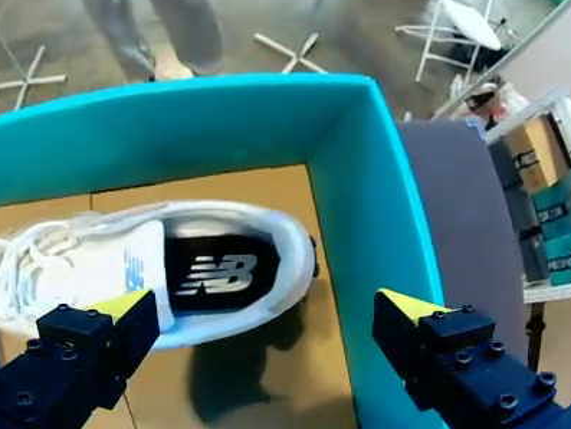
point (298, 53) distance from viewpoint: 1.297 meters
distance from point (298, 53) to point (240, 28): 0.333 meters
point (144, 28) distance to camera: 1.165 meters
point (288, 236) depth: 0.156 meters
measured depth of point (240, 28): 1.301 meters
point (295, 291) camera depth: 0.158 meters
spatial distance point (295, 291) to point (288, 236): 0.030 meters
